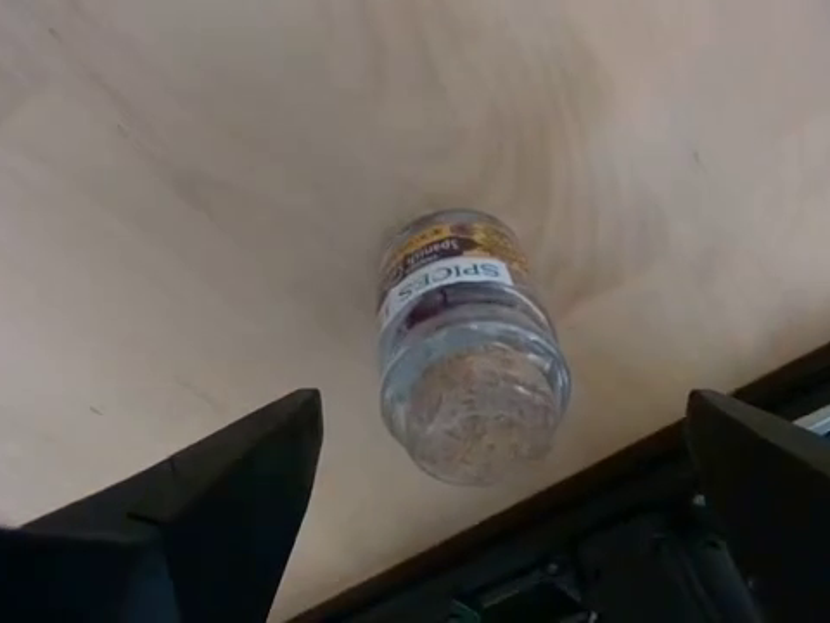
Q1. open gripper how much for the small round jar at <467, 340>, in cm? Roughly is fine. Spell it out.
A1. four centimetres

